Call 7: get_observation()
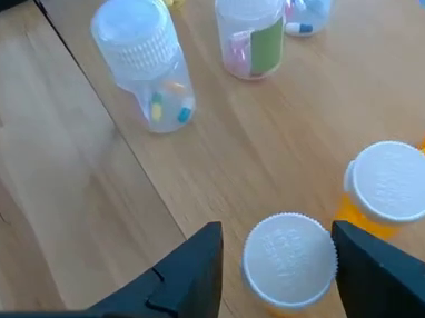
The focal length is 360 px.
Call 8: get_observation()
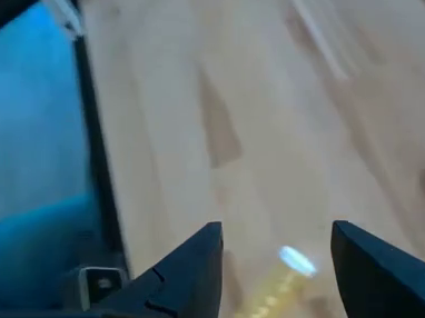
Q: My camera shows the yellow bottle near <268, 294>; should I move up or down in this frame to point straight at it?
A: down
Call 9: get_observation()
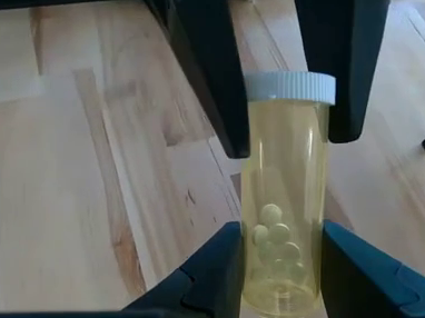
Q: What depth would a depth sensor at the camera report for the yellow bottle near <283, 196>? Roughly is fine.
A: approx. 9 cm
